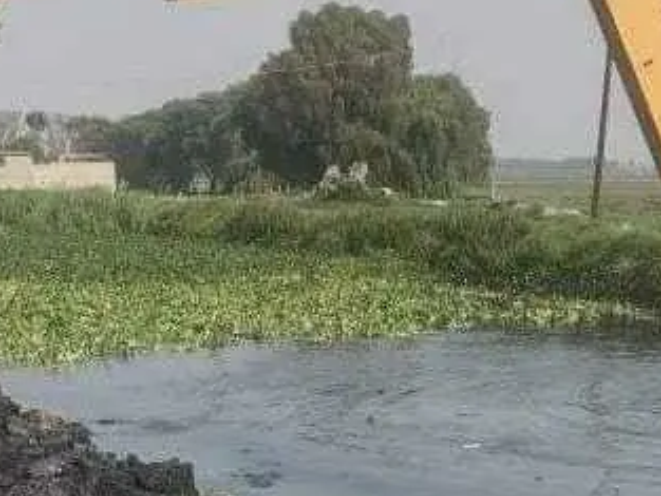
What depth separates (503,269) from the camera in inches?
1226

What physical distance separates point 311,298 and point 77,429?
16.6 metres

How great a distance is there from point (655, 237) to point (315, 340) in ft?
25.6

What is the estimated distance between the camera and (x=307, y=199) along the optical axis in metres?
48.7

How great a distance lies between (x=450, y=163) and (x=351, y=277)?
33.5 meters

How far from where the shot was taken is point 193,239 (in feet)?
146

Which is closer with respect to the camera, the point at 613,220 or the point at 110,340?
the point at 110,340

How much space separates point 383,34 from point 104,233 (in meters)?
23.3

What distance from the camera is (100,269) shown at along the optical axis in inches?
1319

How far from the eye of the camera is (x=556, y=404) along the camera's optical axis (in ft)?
55.4

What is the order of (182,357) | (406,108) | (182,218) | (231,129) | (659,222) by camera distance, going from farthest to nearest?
1. (231,129)
2. (406,108)
3. (182,218)
4. (659,222)
5. (182,357)

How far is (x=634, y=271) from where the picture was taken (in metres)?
27.5

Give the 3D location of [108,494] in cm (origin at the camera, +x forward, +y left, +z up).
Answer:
(815, 109, -121)

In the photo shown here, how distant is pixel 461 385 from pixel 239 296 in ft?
32.5

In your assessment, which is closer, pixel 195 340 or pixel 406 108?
pixel 195 340

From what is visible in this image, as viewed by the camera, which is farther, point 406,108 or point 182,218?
point 406,108

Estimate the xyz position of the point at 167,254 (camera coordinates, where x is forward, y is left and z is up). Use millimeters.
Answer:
(37975, 3727, -144)

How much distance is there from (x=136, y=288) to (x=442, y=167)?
3539 cm

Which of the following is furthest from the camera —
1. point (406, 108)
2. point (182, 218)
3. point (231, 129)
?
point (231, 129)

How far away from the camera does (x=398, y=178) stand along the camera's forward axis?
63.6 meters

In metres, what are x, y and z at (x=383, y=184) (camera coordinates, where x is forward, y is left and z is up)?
(63.31, -2.03, 2.43)

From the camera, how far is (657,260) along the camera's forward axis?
27006 mm

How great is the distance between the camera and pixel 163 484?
892cm
